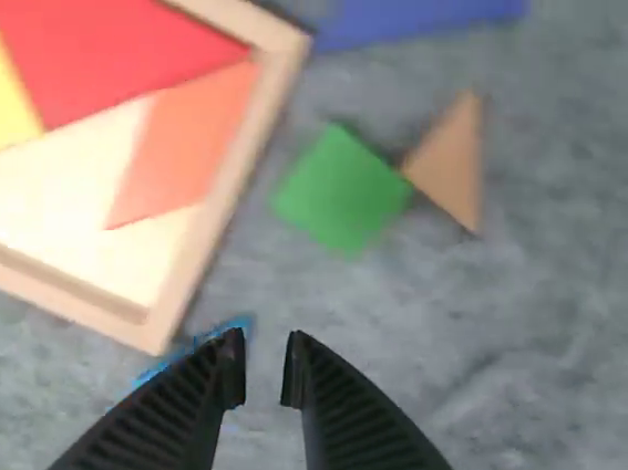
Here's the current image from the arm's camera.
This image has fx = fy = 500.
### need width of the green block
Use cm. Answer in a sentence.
That'd be about 3.7 cm.

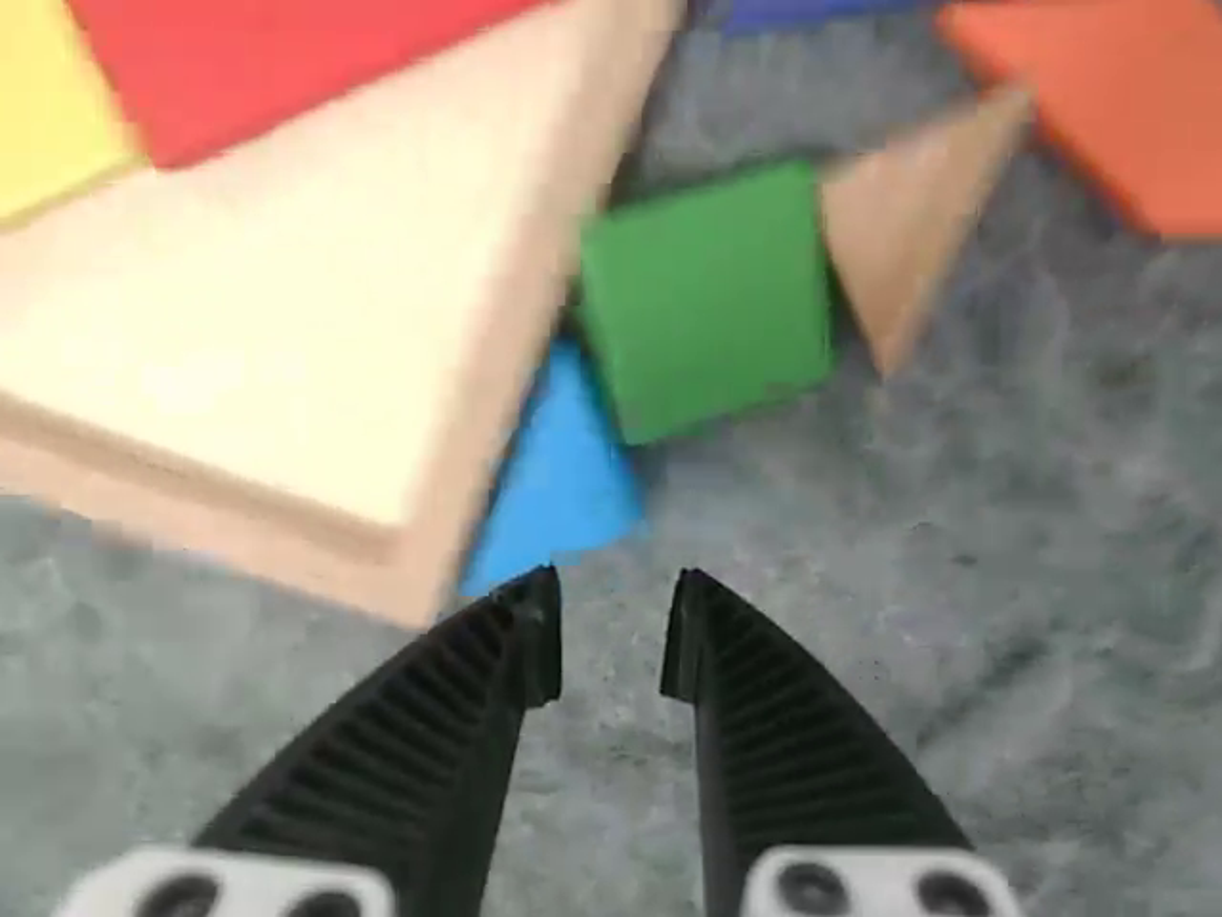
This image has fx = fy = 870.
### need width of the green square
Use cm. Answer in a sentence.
That'd be about 3.7 cm.

